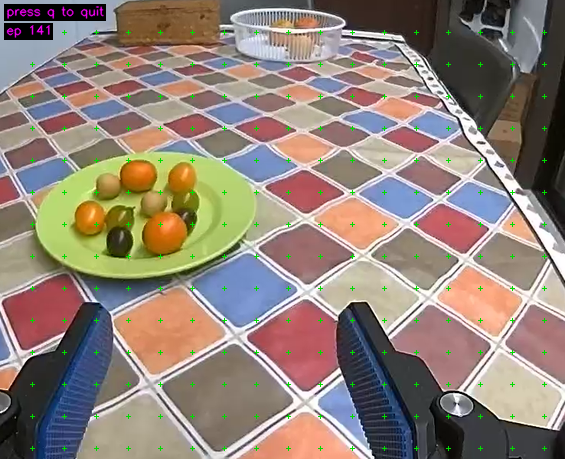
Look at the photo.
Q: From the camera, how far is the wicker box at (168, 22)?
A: approx. 40.7 inches
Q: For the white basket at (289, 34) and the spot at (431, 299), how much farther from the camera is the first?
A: approx. 20.3 inches
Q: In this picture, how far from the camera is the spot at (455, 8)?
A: approx. 84.6 inches
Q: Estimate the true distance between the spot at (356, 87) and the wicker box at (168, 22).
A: approx. 20.2 inches
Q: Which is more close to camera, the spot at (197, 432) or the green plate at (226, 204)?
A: the spot at (197, 432)
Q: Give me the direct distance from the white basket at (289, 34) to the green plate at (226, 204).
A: approx. 22.9 inches
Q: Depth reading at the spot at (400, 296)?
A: approx. 15.8 inches
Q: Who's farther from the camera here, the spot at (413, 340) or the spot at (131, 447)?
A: the spot at (413, 340)
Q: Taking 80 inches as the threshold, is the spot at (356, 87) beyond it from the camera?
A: no
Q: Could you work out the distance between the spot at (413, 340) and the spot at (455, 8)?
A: approx. 90.9 inches
